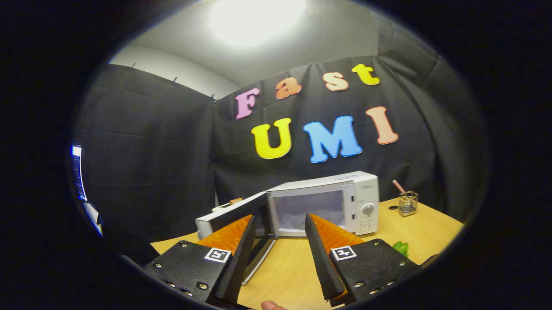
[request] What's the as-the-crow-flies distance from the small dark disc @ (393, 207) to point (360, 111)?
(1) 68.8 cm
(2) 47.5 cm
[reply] 1
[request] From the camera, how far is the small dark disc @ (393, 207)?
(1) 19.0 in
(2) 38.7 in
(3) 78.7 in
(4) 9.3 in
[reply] 1
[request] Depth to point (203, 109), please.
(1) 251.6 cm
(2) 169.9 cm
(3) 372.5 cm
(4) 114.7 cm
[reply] 4
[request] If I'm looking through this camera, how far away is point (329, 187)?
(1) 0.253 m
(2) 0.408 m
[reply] 2
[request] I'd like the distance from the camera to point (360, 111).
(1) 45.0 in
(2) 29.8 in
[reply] 2
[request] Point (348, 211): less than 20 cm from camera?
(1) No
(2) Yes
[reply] 1
